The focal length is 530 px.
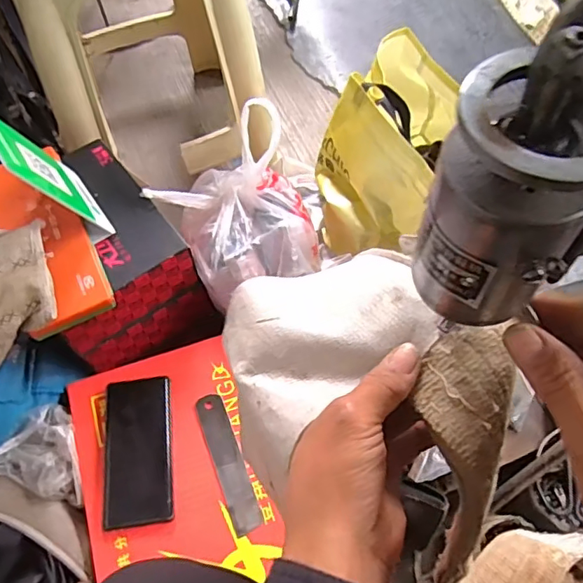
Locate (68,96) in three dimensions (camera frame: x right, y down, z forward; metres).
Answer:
(-0.272, -0.238, 0.653)

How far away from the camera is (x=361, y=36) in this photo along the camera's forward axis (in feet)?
3.545

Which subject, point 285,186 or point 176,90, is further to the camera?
point 176,90

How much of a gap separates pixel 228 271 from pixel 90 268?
0.482ft

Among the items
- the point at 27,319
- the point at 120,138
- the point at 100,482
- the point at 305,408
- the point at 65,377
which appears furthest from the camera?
the point at 120,138

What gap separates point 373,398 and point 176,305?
0.423 m

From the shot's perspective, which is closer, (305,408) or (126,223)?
(305,408)

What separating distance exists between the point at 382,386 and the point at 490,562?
0.359 meters

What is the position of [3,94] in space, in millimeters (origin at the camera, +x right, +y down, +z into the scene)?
(-374, -256, 693)

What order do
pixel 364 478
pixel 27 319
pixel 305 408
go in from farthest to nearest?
pixel 27 319, pixel 305 408, pixel 364 478

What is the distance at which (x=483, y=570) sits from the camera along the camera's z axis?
1.726 feet

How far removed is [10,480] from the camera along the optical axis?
570 millimetres

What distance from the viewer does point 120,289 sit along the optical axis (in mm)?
569

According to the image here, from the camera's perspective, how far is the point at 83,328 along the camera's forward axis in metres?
0.572

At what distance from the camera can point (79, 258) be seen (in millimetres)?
551

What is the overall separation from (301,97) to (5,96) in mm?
490

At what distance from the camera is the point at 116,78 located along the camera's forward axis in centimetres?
96.6

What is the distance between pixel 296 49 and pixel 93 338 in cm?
71.1

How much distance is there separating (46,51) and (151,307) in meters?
0.315

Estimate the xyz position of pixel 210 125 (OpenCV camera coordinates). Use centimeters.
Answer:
(-14.5, -29.8, 95.8)

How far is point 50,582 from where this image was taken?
1.695ft

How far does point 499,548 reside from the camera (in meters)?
0.537

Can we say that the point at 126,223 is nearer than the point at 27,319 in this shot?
No
